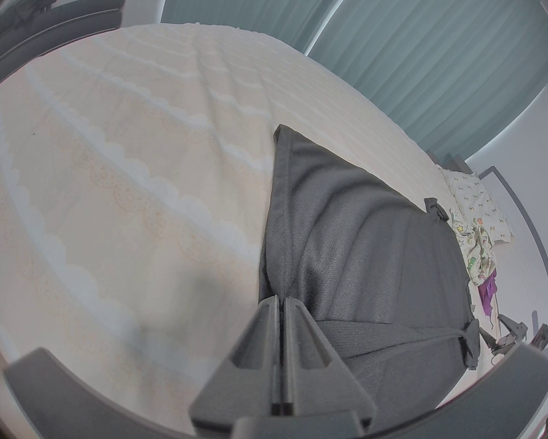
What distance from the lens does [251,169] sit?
15.0 cm

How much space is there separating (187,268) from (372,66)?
1667 mm

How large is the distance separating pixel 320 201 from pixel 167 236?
0.13 metres

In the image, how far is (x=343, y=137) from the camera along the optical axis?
0.29 metres

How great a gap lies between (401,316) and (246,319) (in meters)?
0.16

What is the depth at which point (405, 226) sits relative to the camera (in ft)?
0.76

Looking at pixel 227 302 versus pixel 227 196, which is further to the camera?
pixel 227 196

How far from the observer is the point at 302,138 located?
18.8 cm

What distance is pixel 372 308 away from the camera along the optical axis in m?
0.13

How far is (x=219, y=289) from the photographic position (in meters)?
0.09

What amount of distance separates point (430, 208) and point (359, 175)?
0.30 m

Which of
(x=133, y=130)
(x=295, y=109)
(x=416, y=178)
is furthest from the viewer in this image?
(x=416, y=178)

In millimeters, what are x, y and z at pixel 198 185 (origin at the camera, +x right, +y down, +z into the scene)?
(-55, -24, 119)

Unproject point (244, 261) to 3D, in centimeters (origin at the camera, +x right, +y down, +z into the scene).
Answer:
(-1.9, 2.7, 10.8)

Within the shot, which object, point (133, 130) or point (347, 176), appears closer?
point (133, 130)

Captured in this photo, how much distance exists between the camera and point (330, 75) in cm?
72.5

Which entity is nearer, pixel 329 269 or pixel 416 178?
pixel 329 269

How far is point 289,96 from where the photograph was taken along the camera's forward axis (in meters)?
0.28

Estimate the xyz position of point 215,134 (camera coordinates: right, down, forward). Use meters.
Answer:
(-0.056, -0.081, 0.150)

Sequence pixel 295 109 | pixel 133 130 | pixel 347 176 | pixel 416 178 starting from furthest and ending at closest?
pixel 416 178 → pixel 295 109 → pixel 347 176 → pixel 133 130

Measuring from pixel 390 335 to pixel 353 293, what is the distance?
61 millimetres

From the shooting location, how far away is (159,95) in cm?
14.5
